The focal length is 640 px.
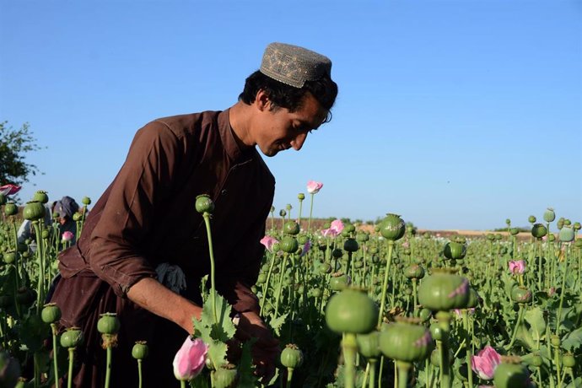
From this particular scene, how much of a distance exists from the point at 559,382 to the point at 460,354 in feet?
2.32

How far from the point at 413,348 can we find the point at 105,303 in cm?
158

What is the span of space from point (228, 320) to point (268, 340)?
0.50m

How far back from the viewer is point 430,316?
2285 mm

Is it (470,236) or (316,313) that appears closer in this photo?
(316,313)

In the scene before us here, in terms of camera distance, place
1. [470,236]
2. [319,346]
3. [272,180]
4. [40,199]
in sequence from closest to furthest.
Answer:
[40,199] → [272,180] → [319,346] → [470,236]

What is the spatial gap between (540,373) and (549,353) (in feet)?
1.26

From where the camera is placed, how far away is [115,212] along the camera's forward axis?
6.57 ft

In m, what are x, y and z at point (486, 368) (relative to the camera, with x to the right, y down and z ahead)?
(0.47, 0.42, 1.54)

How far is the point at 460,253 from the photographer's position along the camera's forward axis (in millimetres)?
1696

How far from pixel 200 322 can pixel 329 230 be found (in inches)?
95.7

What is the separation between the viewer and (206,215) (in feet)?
5.23

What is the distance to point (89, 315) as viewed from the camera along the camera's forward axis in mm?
2207

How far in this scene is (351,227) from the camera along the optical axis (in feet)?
11.3

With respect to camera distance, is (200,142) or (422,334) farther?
(200,142)

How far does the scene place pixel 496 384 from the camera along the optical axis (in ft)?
3.15

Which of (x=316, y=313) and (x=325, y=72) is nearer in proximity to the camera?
(x=325, y=72)

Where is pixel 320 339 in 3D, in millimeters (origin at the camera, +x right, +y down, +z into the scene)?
(146, 707, 3133)

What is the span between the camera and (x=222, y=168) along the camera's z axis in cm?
232

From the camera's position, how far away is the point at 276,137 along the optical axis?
221 centimetres

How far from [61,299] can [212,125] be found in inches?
31.6

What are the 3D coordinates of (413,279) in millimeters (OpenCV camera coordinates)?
(426, 297, 2236)

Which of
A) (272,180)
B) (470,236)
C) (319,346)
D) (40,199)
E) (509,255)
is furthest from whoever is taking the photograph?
(470,236)
